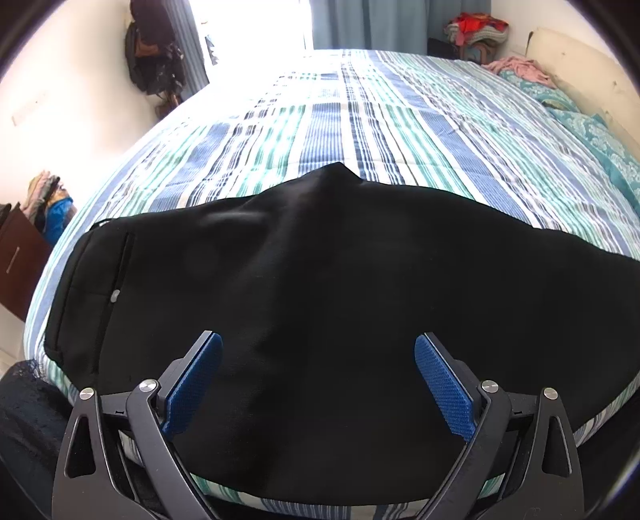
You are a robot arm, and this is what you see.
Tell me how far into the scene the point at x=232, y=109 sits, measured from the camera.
Roughly 46.6 cm
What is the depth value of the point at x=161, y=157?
Roughly 36.8 cm
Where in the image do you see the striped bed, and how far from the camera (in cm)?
x=359, y=132, 32.5 cm
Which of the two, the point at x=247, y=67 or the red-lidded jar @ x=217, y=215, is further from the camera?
Not visible
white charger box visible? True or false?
False
